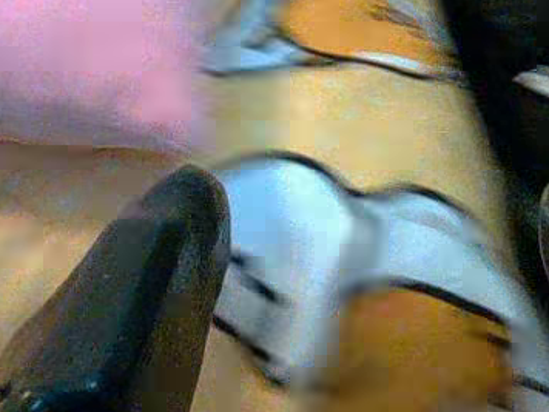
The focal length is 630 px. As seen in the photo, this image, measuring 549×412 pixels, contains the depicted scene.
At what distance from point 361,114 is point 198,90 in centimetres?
10.3

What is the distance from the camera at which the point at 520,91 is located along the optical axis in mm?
904

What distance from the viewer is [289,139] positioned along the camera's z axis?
0.316 meters

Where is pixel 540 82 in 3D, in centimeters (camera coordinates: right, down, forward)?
(40.2, -18.5, 89.7)

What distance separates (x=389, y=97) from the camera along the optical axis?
1.174 feet

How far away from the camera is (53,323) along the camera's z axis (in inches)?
2.63

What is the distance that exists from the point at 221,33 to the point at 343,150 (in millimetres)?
117

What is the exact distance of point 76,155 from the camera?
31.2 cm

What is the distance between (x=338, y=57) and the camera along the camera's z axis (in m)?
0.367

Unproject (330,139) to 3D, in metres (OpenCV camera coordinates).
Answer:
(0.029, -0.035, 0.322)

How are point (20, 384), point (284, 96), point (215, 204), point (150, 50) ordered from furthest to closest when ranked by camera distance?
point (284, 96) > point (150, 50) > point (215, 204) > point (20, 384)

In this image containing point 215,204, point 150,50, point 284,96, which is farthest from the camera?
point 284,96

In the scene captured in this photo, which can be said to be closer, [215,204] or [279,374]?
[215,204]

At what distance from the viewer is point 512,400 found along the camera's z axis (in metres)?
0.341

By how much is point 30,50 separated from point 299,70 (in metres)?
0.152

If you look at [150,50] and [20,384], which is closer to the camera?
[20,384]

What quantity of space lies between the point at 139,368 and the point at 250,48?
1.047 feet

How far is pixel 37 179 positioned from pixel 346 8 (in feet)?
0.737

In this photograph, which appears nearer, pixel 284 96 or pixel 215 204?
pixel 215 204

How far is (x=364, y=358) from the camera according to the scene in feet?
1.000

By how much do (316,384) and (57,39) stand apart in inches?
7.41

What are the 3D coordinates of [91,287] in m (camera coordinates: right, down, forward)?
(-0.019, 0.008, 0.070)

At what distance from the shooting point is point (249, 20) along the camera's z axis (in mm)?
386
